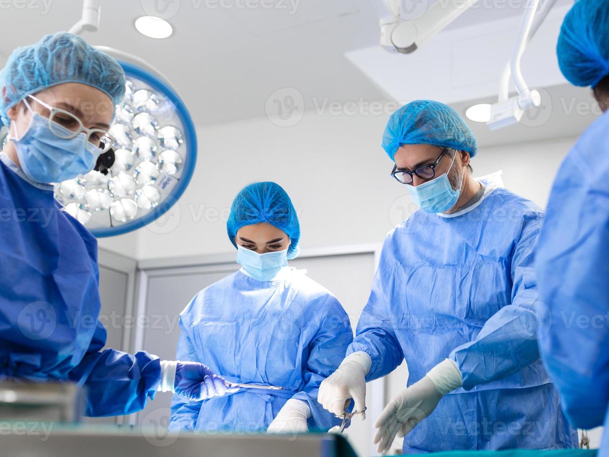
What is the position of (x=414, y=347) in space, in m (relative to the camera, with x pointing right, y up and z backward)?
(0.30, -0.33, -1.79)

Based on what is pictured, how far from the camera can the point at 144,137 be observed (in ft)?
5.90

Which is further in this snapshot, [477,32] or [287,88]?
[287,88]

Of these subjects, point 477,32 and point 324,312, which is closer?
point 324,312

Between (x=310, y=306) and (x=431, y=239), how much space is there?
1.70 ft

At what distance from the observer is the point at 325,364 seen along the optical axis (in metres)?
2.05

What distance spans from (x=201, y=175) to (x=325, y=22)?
59.2 inches

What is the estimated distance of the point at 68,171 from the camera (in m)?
1.54

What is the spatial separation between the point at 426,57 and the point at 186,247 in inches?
76.3

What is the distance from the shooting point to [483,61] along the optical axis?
311cm

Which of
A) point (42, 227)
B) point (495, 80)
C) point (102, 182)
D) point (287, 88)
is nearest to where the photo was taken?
point (42, 227)

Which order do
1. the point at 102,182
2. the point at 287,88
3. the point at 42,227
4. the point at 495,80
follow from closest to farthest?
the point at 42,227
the point at 102,182
the point at 495,80
the point at 287,88

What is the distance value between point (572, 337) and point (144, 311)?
365cm

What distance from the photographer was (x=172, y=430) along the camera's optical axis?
70 cm

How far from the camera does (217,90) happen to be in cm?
393

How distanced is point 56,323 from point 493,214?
1.14 m

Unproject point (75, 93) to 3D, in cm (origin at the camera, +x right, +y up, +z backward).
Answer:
(-54, 32, -154)

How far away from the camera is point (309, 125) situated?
411 centimetres

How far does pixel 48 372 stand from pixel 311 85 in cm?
276

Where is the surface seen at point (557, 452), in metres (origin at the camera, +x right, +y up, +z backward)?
(0.37, -0.33, -0.95)

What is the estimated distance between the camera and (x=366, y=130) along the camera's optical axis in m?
3.90

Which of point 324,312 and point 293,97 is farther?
point 293,97

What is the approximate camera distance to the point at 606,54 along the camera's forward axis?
1038 millimetres
